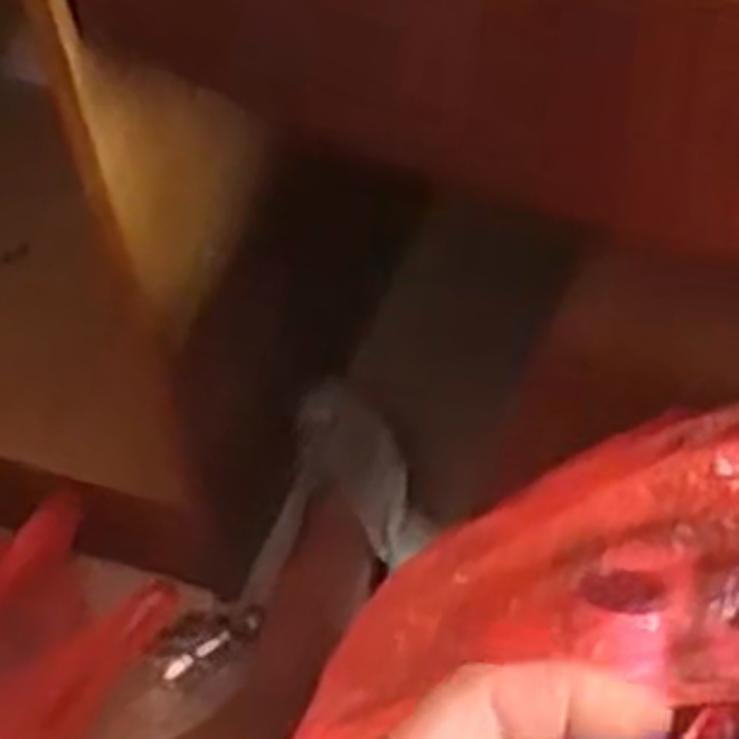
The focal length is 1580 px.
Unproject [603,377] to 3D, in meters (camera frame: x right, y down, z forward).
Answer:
(0.098, 0.004, 0.653)

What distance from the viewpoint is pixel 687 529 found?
52.9 cm

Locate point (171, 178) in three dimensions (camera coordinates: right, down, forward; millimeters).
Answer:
(-97, -95, 802)

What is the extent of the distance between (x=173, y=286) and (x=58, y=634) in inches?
11.30

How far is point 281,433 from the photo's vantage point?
1.13m

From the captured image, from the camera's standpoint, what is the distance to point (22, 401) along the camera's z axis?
122.4cm

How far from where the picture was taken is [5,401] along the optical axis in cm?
122.0

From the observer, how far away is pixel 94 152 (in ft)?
2.37

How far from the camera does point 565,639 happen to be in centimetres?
54.0

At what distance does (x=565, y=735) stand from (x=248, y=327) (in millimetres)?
791

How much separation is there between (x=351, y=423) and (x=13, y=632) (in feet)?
0.82

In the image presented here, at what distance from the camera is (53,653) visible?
3.284 feet

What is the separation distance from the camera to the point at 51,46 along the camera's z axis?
65.7 centimetres

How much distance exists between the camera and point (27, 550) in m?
1.01

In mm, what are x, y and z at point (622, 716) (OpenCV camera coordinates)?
(56, 78, 349)

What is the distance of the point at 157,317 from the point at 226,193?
82mm

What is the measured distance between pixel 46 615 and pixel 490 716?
70.8 centimetres
